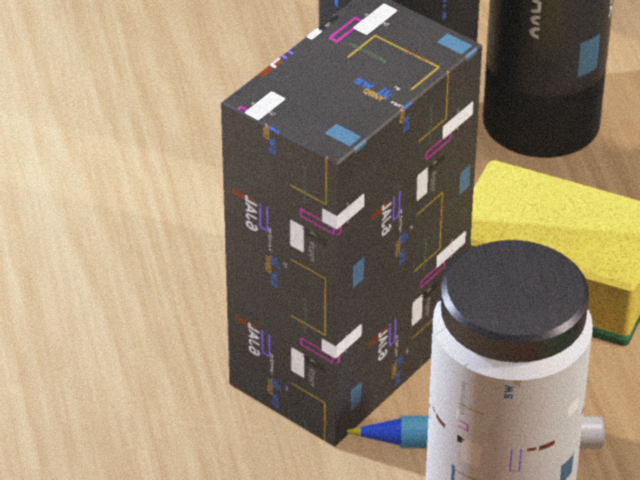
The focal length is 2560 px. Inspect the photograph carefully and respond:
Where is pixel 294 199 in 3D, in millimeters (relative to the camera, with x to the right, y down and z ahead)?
(-10, -17, 1052)

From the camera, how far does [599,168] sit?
127.3 cm

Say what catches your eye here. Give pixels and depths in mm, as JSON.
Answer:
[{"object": "box", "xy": [346, 210], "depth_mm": 1044}]

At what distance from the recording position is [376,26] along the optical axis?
42.67 inches

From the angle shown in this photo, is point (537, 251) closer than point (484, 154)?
Yes

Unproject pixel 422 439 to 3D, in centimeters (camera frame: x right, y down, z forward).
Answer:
(4.5, 8.8, 112.6)

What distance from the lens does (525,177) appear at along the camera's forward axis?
3.966ft

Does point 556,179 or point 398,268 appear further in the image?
point 556,179

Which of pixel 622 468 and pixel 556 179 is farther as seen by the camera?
pixel 556 179

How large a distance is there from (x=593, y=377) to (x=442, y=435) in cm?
15.6

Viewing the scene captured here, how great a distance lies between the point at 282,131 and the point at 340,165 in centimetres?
3.0

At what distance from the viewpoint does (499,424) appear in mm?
1006

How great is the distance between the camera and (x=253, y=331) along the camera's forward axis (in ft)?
3.69

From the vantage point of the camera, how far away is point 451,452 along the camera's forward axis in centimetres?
103.1

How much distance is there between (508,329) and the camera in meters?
0.98

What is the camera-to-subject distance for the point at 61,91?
1315mm

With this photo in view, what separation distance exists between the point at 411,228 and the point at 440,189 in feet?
0.07

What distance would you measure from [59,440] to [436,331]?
0.707ft
